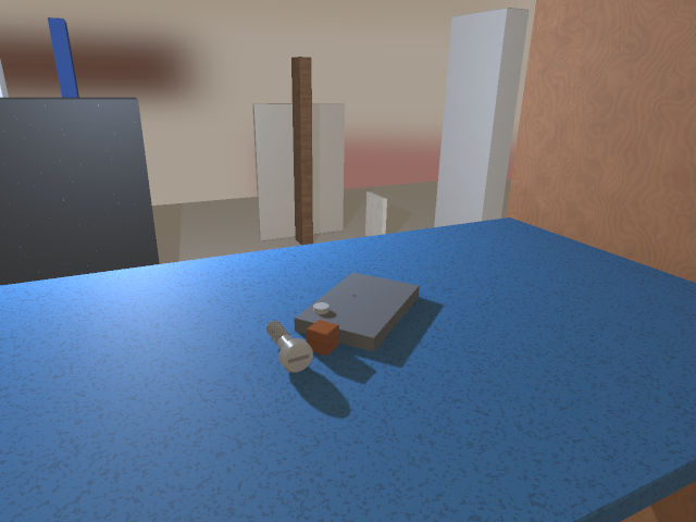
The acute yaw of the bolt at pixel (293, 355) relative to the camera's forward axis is 29 degrees.
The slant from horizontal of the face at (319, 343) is 90 degrees.
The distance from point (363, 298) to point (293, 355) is 0.186 m.
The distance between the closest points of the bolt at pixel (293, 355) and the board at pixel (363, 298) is 0.027 m.
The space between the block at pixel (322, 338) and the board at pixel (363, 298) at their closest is 0.005 m.
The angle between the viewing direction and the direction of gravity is 69 degrees.
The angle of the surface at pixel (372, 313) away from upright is 90 degrees.
